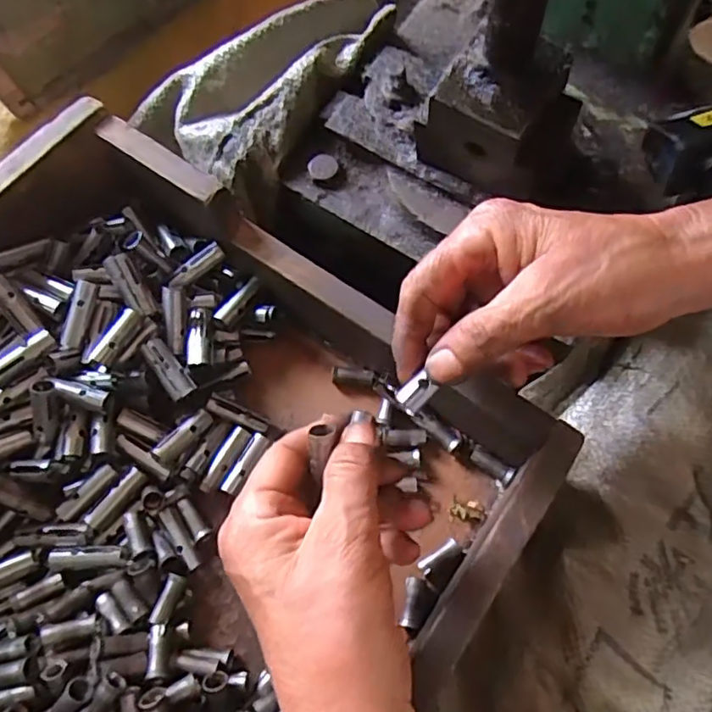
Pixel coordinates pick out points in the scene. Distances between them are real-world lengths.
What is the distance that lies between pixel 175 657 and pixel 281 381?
158 mm

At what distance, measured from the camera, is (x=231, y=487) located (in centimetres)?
33.2

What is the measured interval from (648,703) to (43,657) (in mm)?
291

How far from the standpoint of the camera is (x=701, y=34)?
0.622m

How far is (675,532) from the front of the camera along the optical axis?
32.2 centimetres

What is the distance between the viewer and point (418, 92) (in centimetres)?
37.0

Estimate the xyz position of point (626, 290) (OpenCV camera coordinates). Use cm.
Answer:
(10.3, -2.5, 22.8)

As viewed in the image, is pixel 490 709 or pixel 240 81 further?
pixel 240 81

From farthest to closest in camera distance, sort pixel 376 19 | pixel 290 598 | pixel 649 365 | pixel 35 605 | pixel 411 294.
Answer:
pixel 376 19
pixel 649 365
pixel 35 605
pixel 411 294
pixel 290 598

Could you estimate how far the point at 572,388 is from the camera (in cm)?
37.1

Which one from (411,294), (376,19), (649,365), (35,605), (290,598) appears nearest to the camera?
(290,598)

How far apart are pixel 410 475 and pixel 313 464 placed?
101 millimetres

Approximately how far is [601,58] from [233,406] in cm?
31.4

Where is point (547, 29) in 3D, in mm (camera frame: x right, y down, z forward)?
(123, -210, 386)

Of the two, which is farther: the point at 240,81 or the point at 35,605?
the point at 240,81

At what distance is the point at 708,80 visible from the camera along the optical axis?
0.383 meters

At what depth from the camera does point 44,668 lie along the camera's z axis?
278mm

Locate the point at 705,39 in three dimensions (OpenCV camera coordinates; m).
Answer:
(0.364, -0.330, 0.626)

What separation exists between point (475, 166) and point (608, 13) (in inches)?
5.20

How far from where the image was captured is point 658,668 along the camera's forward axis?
30.6cm

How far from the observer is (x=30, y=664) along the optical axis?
27.5 cm

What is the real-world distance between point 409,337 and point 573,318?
2.72 inches
